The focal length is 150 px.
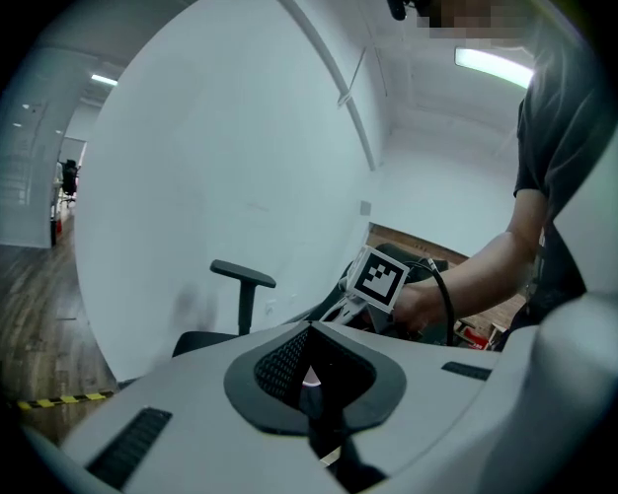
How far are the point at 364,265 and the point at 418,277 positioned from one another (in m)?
0.517

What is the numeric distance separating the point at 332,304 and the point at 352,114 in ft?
4.808

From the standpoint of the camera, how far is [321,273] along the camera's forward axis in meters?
1.650

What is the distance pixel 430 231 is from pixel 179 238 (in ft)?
7.953

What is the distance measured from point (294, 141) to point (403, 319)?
2.906ft

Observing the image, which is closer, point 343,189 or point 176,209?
point 176,209

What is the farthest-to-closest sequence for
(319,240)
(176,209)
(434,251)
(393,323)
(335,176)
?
(434,251) → (319,240) → (335,176) → (176,209) → (393,323)

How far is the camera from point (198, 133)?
368 millimetres

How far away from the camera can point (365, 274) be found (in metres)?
0.185

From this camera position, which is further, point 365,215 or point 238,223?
point 365,215

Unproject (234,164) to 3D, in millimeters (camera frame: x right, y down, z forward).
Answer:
(-299, -335, 523)

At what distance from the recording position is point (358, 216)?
2.027 meters

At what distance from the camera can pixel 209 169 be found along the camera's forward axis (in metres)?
0.454

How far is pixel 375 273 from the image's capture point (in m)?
0.183

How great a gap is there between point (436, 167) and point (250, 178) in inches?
95.44

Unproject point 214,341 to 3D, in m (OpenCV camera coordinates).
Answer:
(-0.339, 0.340, 0.431)

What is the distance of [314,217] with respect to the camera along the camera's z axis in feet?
3.726

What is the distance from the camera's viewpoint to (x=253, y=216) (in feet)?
2.285

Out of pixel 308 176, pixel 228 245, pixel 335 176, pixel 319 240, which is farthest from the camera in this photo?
pixel 319 240

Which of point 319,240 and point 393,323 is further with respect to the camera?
point 319,240

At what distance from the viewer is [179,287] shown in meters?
0.493

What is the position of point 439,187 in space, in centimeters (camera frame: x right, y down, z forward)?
(177.7, -81.5, 158.2)

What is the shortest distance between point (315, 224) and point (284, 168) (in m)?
0.539
